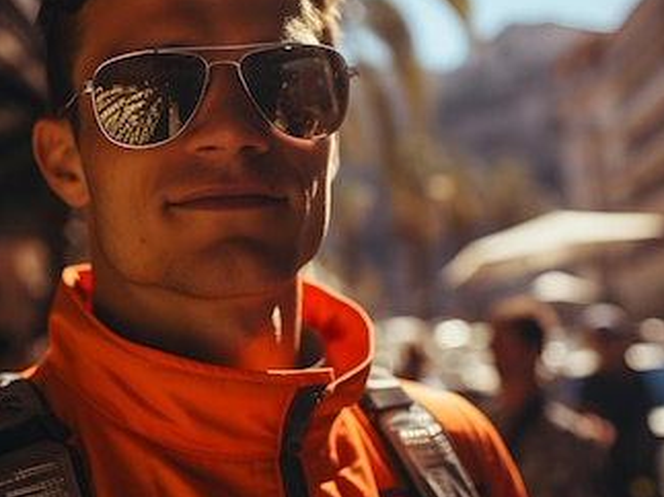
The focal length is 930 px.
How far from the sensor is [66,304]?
1.62m

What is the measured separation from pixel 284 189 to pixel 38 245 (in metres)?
15.9

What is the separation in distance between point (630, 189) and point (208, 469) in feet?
219

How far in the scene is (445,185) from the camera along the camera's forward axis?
41.1 m

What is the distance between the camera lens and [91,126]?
1.65 m

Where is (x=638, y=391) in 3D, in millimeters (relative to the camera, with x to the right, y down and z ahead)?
(2178, 1026, 6853)

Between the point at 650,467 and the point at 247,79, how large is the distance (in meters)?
6.19

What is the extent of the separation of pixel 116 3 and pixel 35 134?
338mm

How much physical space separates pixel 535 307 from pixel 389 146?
778 cm

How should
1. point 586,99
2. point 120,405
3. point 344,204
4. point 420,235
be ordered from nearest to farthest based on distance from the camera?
point 120,405 < point 344,204 < point 420,235 < point 586,99

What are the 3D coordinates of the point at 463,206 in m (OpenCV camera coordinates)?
(6.06, -1.94, 44.27)

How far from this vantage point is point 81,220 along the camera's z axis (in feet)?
27.5

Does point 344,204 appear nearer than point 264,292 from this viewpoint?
No

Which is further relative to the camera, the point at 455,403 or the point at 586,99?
the point at 586,99

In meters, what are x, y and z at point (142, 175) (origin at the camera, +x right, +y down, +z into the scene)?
(-0.32, -0.12, 1.57)

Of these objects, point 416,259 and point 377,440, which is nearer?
point 377,440

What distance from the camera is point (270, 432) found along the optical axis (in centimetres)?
155

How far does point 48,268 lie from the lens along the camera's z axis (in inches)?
355

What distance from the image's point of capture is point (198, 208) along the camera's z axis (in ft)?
5.04

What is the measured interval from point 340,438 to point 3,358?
6524mm

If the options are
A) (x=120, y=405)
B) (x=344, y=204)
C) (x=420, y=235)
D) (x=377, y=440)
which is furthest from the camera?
(x=420, y=235)

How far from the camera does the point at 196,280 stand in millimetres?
1539

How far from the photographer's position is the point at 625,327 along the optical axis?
704 centimetres
